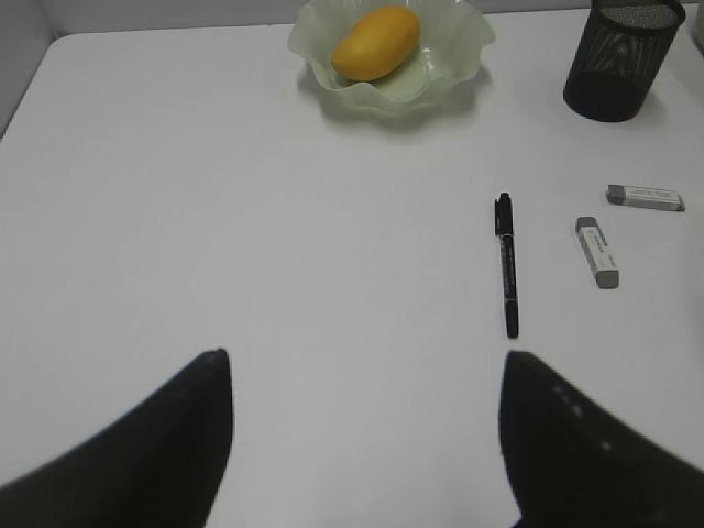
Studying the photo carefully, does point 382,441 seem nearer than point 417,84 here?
Yes

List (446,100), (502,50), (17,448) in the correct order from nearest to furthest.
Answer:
(17,448)
(446,100)
(502,50)

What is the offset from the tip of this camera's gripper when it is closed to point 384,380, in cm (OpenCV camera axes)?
(1.9, 5.8, 25.3)

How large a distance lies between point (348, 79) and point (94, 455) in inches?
21.69

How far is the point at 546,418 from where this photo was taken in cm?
9.4

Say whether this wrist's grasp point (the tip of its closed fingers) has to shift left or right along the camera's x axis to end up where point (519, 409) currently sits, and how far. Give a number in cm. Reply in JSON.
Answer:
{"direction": "right", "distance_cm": 3.0}

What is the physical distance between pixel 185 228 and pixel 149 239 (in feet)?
0.10

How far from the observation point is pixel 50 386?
1.215 ft

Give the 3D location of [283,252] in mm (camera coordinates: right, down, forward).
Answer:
(-57, 7, 446)

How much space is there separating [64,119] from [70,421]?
335mm

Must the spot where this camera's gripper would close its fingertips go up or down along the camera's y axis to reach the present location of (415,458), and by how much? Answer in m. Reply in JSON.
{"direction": "down", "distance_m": 0.098}

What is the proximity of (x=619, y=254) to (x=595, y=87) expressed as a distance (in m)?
0.18

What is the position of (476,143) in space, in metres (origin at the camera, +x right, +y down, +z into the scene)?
(0.122, -0.099, 0.532)

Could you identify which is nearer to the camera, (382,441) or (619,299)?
(382,441)

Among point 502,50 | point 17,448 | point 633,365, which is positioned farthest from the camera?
point 502,50

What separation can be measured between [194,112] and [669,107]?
493 mm

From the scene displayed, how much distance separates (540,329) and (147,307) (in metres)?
0.29

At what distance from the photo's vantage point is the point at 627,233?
0.46m

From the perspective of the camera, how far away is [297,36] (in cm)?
56.0

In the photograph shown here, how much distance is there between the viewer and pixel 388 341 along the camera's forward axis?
1.287 ft

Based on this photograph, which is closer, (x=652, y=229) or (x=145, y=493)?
(x=145, y=493)

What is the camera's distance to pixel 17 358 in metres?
0.38

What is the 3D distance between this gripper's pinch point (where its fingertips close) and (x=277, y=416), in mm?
255

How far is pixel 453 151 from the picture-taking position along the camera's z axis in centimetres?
52.6

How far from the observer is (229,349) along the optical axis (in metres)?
0.39

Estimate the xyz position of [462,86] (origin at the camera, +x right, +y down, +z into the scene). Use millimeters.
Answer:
(120, -172, 593)

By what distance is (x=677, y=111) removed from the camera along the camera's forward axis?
562mm
